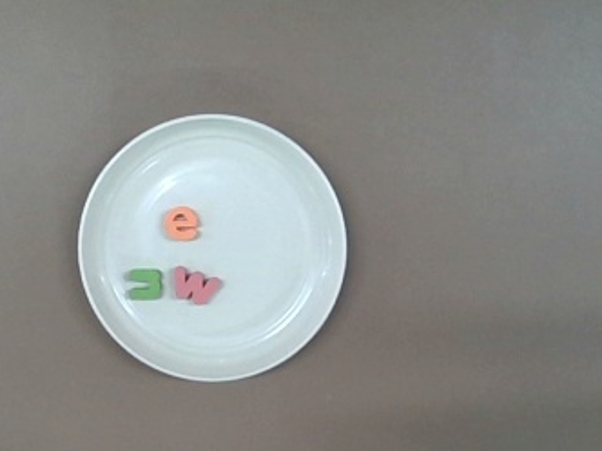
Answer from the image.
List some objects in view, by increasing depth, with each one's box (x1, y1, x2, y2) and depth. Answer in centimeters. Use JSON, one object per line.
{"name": "white plate", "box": [78, 114, 346, 382], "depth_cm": 53.2}
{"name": "pink letter w", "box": [174, 266, 223, 306], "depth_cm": 54.2}

